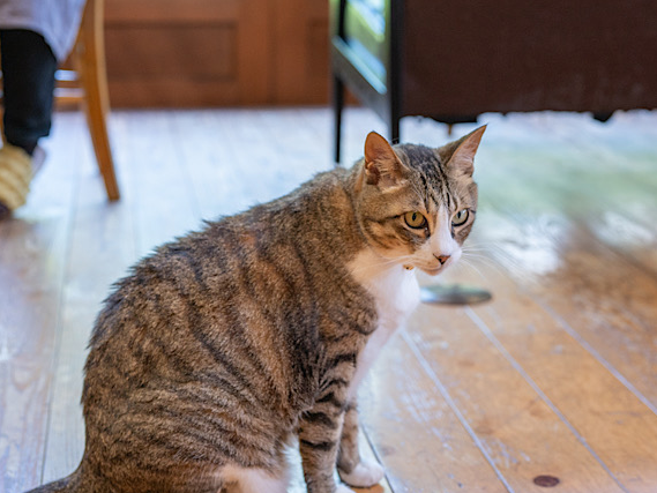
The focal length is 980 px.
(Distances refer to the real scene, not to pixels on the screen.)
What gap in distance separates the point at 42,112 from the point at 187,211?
49 centimetres

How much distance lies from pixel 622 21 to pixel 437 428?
50.1 inches

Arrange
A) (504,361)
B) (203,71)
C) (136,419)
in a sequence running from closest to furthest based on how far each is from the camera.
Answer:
(136,419) → (504,361) → (203,71)

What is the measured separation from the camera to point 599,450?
157cm

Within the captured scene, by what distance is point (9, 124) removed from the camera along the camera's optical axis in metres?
2.72

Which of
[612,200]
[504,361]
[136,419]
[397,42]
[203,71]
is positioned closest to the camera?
[136,419]

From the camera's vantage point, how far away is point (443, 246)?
1.30 m

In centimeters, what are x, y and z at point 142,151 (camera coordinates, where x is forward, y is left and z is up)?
(361, 69, 35)

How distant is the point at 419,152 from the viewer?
1.35m

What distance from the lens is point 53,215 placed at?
9.19 ft

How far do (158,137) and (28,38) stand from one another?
1263 mm

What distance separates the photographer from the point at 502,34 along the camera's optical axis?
2.39 m

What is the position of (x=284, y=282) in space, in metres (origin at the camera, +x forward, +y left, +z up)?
(1.33, 0.06, -0.05)

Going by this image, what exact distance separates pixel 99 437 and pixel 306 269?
0.35 meters

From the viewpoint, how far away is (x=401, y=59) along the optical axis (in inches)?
93.9

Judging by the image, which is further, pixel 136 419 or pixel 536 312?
pixel 536 312

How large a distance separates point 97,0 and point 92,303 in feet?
3.62

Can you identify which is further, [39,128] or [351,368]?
[39,128]

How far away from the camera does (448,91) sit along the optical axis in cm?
243

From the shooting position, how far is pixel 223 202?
2.93 meters

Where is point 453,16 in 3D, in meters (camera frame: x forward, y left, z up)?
(2.36, -0.30, 0.55)

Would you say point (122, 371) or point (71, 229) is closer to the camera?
point (122, 371)

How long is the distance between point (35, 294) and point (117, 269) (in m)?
0.22
